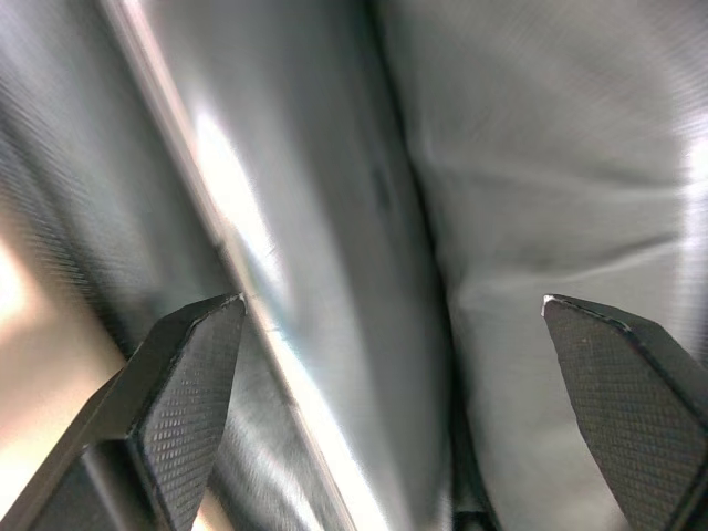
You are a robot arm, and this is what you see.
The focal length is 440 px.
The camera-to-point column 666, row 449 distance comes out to 0.066 m.
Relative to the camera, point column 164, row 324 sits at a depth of 0.079 m.
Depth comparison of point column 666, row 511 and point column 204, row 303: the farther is point column 204, row 303.
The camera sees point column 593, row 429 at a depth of 0.085 m.
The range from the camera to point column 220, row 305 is 0.086 m.
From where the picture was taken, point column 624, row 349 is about 0.076 m away.
